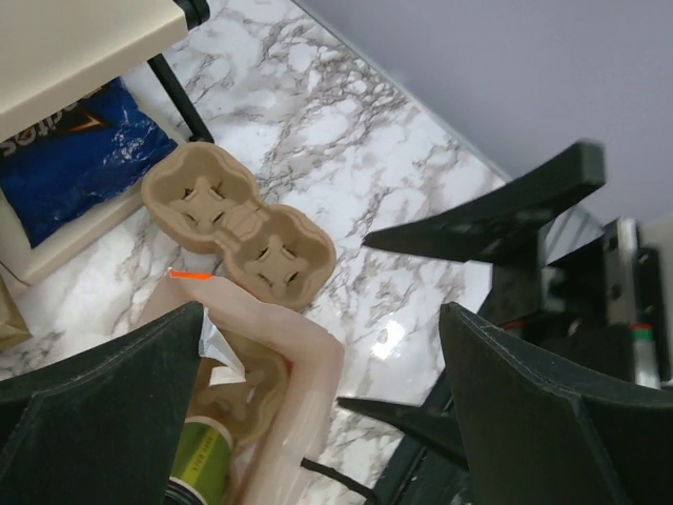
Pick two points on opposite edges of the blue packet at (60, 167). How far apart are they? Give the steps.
True size: about 16.6 cm
Edge pixels: (8, 200), (145, 114)
Size in the image = sqrt((145 - 8)^2 + (200 - 114)^2) = 162 px
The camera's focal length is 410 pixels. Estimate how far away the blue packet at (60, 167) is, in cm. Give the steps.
Distance from the camera = focal length * true size / size in the image = 410 * 16.6 / 162 = 42.0 cm
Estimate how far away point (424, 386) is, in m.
0.526
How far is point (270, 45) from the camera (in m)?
0.609
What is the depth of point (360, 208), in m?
0.572
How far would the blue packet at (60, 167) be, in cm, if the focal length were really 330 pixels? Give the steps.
Distance from the camera = focal length * true size / size in the image = 330 * 16.6 / 162 = 33.8 cm
